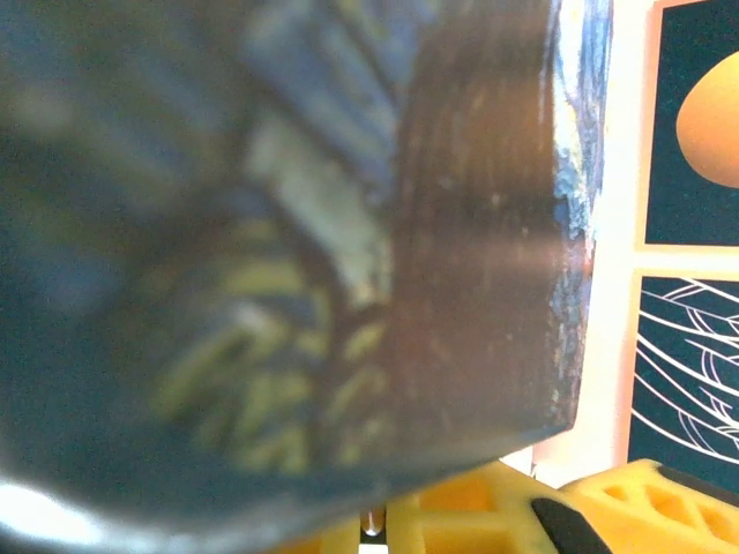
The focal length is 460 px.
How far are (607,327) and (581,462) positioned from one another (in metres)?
0.19

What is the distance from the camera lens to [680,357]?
0.57 m

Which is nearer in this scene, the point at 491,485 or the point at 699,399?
the point at 491,485

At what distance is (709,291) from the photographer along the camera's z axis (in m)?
0.56

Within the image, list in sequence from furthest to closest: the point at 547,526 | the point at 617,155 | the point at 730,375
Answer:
the point at 617,155 → the point at 730,375 → the point at 547,526

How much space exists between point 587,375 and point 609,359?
3.6 cm

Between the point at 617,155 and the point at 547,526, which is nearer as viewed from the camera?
the point at 547,526

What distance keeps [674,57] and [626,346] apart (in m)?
0.38

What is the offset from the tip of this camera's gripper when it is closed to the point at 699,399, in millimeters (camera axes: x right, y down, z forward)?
(408, 114, 463)

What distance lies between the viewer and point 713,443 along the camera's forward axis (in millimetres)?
550

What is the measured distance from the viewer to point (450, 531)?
0.192 feet

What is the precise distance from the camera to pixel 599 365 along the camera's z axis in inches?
23.92

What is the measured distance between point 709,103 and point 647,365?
1.104 ft

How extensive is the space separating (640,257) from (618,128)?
176 millimetres

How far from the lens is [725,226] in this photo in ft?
1.80

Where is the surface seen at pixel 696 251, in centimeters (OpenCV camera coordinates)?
(41.0, -3.6, 56.3)

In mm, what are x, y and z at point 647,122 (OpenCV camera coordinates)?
(366, -205, 591)

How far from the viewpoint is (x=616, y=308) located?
0.60 m

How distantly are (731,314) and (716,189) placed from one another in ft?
0.50

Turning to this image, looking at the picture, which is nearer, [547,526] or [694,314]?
[547,526]

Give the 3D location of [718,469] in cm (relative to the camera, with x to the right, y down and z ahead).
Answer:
(42.4, 22.9, 54.6)

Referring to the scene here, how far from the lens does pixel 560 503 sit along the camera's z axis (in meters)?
0.06

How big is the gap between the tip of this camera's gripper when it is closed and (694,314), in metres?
0.62

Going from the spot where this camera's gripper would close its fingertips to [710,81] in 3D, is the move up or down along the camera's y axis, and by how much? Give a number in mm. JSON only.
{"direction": "up", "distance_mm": 281}

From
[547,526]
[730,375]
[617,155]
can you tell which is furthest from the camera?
[617,155]

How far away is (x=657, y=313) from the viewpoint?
58.0 cm

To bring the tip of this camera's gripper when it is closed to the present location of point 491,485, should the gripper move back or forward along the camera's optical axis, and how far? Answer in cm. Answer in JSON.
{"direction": "back", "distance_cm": 2.6}
